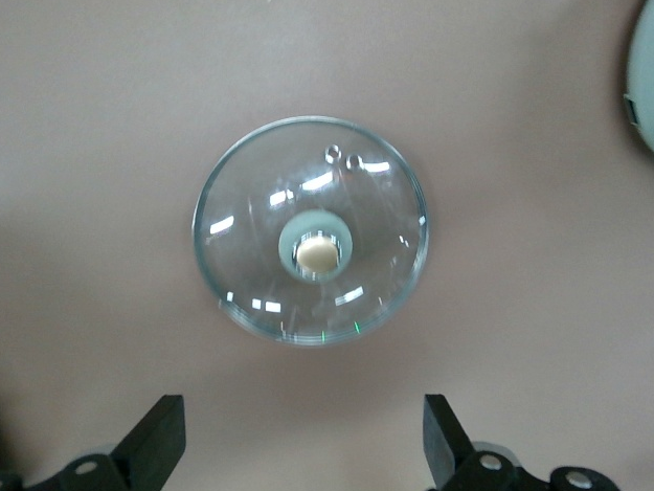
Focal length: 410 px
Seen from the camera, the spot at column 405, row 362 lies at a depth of 47.5 cm.
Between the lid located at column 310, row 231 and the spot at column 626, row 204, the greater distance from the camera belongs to the spot at column 626, row 204.
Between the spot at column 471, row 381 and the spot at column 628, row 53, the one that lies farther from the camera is the spot at column 471, row 381.
